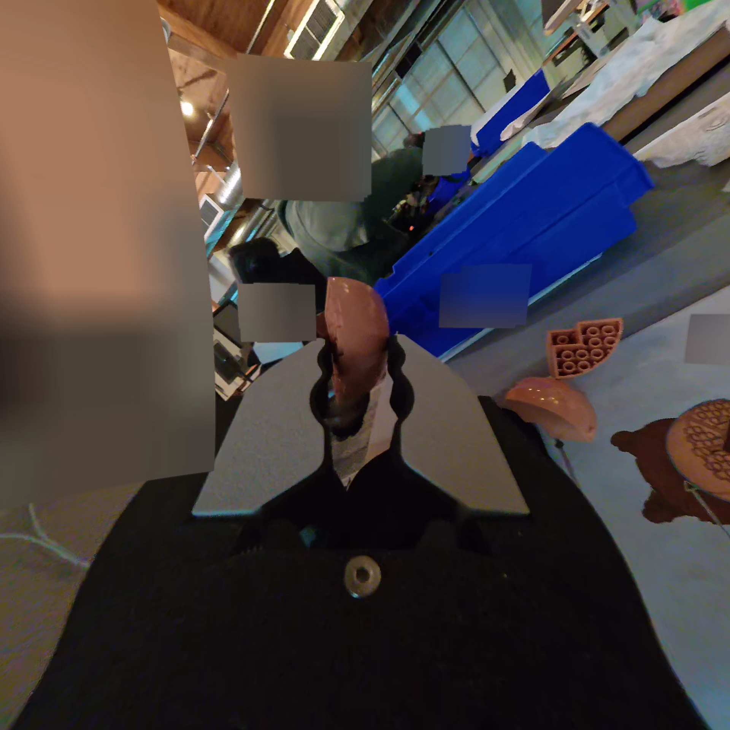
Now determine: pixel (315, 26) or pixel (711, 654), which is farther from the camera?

pixel (315, 26)

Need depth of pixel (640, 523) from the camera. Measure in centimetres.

13.3

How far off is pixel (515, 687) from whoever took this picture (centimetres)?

3.9

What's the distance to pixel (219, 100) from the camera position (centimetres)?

375.3

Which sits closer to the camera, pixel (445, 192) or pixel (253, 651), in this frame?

pixel (253, 651)

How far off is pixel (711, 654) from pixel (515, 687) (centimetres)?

11.8

